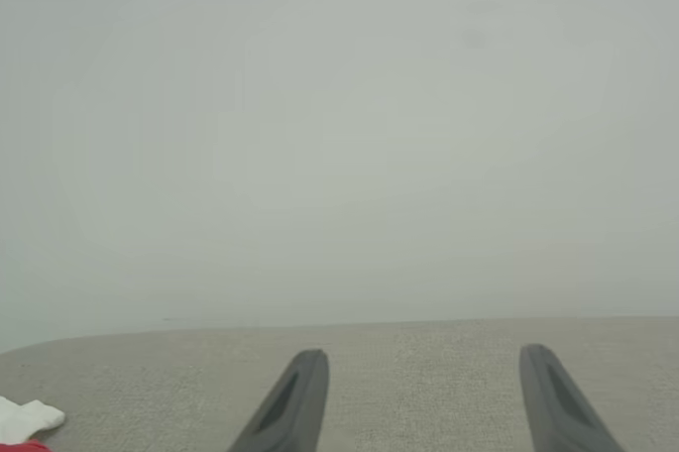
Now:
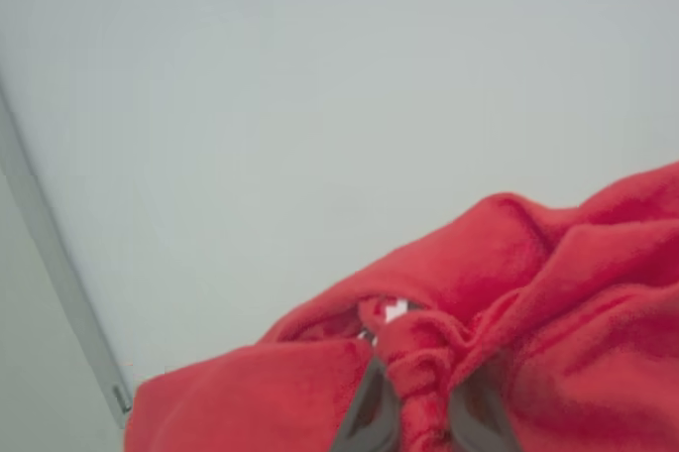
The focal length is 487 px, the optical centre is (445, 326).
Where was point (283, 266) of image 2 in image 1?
[24, 56]
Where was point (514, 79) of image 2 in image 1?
out of view
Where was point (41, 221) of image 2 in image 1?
out of view
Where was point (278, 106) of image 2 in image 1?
out of view
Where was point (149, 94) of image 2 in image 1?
out of view
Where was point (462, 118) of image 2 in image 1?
out of view
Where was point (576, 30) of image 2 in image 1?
out of view
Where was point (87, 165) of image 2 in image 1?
out of view
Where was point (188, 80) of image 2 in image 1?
out of view
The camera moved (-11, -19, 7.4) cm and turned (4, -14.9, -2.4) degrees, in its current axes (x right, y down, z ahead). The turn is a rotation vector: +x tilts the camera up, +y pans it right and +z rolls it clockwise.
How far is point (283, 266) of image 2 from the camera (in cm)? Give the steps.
In image 1: (24, 56)
Lens distortion: too large to triangulate
Depth by eye ≈ 51.1 cm
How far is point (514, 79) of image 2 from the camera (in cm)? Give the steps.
In image 1: out of view, so can't triangulate
Depth by eye ≈ 41.2 cm
